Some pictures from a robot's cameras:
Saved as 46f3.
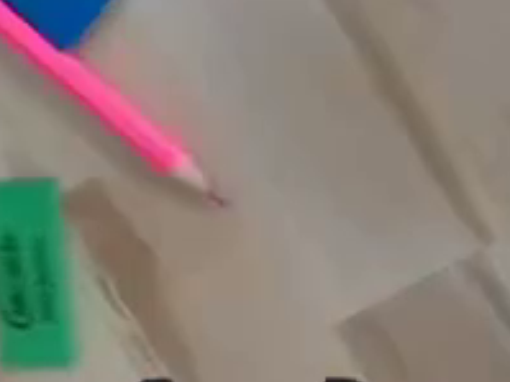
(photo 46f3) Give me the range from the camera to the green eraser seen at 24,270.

around 211 mm

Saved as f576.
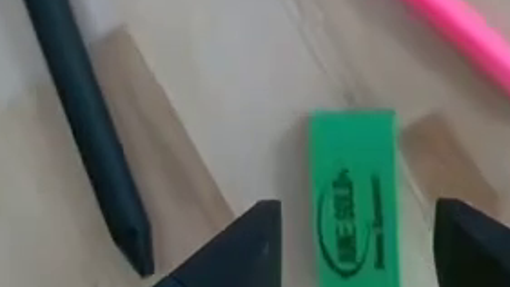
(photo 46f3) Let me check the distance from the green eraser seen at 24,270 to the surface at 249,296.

around 59 mm

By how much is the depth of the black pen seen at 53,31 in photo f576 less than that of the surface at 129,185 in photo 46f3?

60 mm

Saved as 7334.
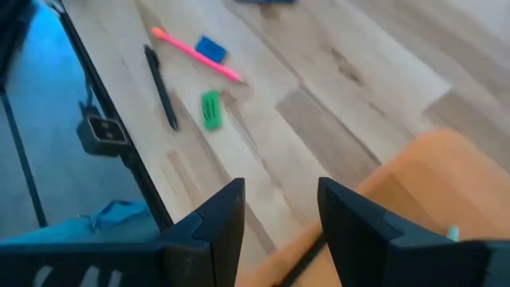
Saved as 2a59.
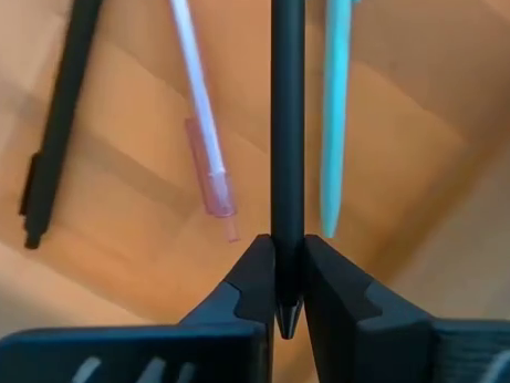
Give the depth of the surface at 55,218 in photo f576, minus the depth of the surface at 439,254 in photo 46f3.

-43 mm

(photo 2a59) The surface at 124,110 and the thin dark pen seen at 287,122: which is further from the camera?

the surface at 124,110

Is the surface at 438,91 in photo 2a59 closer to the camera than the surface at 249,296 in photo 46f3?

yes

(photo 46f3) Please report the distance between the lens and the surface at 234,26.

around 199 mm

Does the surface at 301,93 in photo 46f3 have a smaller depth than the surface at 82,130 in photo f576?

no

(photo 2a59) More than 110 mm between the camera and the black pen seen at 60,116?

yes

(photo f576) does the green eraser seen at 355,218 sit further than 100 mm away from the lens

yes

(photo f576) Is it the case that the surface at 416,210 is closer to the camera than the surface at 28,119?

yes

